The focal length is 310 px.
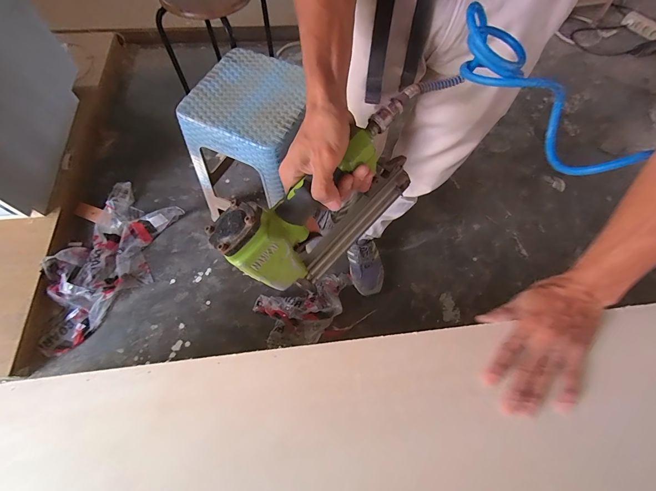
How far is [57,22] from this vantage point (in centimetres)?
127.2

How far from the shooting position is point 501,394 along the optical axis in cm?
37.1

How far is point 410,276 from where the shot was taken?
1049 millimetres

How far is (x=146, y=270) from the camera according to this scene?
1.024 metres

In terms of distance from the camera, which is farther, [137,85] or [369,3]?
[137,85]

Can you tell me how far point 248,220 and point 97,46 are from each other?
1.568m

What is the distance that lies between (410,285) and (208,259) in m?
0.678

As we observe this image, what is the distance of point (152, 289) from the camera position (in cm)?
100.4

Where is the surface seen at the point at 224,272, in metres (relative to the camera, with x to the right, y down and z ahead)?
(-0.340, 0.088, 1.032)

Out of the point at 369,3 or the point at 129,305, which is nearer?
the point at 369,3

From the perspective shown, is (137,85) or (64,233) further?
(137,85)

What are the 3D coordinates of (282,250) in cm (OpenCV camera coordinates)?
(-4.7, 0.5, 32.4)

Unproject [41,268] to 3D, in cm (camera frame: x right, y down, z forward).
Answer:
(-86.7, 7.0, 95.1)

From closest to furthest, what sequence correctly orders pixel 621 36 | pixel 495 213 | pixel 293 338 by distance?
pixel 293 338
pixel 495 213
pixel 621 36

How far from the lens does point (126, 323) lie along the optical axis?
95.4 cm

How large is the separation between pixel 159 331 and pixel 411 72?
3.107 ft

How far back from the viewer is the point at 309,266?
39.9 cm

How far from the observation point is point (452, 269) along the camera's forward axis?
106.6 centimetres

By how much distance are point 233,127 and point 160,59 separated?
107.6 cm

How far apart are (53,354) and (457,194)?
140.4cm

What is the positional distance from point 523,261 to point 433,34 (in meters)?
0.903

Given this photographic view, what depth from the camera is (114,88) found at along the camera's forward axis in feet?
4.216

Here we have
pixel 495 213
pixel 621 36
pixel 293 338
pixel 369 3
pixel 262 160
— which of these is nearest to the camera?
pixel 369 3
